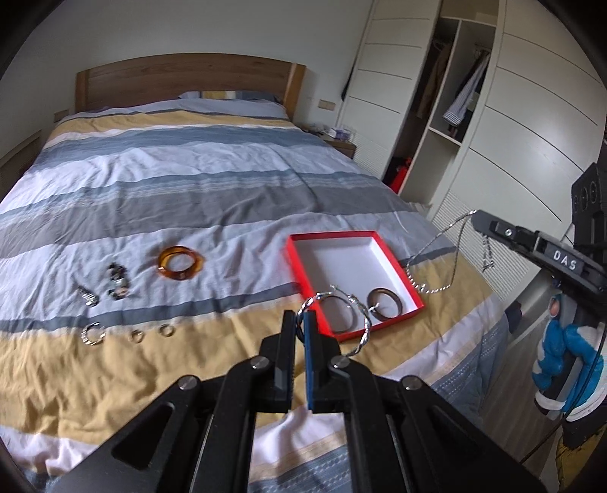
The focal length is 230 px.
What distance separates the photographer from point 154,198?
1.575 feet

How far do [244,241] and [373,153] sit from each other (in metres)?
1.616

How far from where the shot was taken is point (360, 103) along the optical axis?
1677mm

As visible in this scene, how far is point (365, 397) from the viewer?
0.061m

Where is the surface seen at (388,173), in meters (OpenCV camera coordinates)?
(0.702, -0.660, 1.689)

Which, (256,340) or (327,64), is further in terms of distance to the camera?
(327,64)

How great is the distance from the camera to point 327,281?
1.385ft

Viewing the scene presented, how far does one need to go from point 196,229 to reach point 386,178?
1655 mm

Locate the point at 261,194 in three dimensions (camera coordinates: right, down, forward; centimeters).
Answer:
(-10.0, -15.7, 57.9)

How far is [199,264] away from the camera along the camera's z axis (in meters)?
0.378

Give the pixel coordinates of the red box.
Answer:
[304,271]

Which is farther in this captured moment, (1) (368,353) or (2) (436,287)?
(2) (436,287)

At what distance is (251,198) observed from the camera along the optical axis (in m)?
0.557

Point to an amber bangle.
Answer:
[180, 264]

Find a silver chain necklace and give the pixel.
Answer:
[436, 288]

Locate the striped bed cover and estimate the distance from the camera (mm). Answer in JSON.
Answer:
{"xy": [190, 190], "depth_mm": 538}

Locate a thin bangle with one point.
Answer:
[343, 309]

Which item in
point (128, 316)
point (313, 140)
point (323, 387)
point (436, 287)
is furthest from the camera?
point (313, 140)

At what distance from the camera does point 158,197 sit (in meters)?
0.486

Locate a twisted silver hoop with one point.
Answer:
[362, 328]

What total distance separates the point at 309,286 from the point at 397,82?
1779 millimetres

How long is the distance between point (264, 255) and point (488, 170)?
1269 mm

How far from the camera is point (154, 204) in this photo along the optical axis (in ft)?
1.515
